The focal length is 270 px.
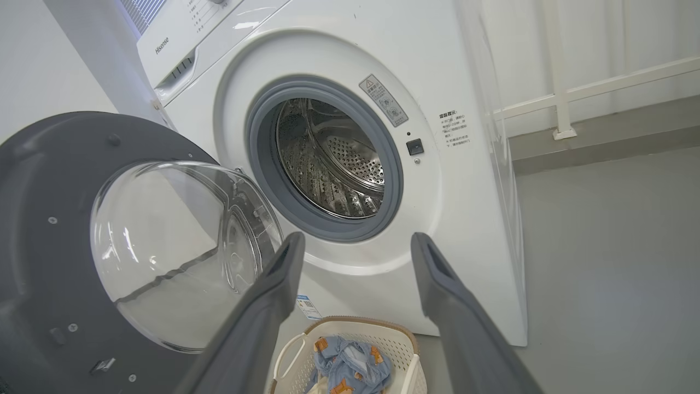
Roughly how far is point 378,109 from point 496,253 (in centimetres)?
27.0

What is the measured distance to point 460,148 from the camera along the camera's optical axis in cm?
33.8

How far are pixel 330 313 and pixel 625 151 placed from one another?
1.069 meters

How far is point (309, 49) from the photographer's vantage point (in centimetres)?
36.7

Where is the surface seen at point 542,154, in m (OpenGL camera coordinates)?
(0.680, 0.150, -0.930)

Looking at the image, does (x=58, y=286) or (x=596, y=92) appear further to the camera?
(x=596, y=92)

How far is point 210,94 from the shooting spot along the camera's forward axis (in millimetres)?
473

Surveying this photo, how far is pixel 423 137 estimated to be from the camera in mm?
367

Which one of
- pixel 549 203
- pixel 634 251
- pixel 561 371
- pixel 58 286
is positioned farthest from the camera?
pixel 549 203

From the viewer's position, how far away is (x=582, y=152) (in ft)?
2.918

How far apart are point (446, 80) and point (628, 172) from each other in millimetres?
893

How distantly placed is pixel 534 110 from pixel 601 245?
541 mm

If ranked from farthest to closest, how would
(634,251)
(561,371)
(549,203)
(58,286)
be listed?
1. (549,203)
2. (634,251)
3. (561,371)
4. (58,286)

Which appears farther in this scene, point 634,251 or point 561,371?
point 634,251

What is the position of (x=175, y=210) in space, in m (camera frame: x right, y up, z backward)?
(-0.228, -0.018, -0.352)

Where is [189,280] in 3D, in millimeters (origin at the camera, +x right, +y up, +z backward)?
(-200, -106, -338)

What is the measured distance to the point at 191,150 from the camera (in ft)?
1.407

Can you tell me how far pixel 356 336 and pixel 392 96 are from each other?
0.486 m

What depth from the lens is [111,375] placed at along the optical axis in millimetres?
238

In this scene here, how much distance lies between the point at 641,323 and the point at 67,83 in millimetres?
2136

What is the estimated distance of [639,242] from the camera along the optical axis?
580 mm

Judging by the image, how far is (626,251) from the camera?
0.576m
